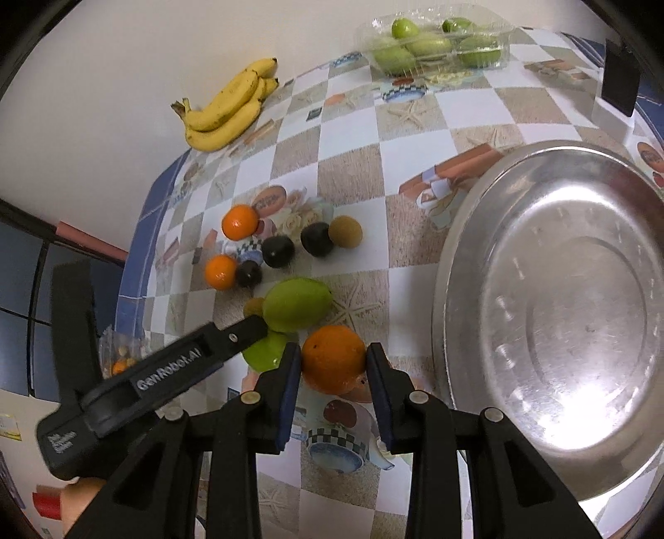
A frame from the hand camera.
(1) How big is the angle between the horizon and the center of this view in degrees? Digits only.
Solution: 56
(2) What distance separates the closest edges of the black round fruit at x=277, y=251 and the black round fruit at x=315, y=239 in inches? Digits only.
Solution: 0.7
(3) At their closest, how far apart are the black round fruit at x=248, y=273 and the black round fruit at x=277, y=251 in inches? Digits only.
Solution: 0.7
